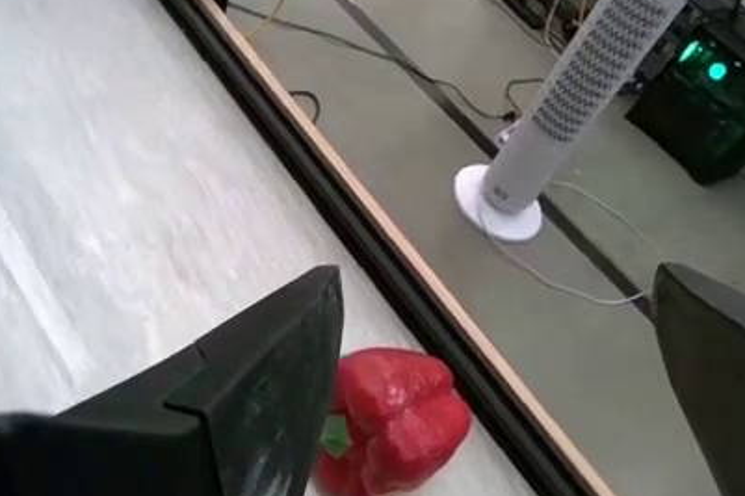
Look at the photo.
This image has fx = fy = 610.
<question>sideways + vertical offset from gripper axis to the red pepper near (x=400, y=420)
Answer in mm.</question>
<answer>31 millimetres left and 141 millimetres down</answer>
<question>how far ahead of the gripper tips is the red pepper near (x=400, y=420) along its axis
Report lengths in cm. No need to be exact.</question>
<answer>13 centimetres</answer>
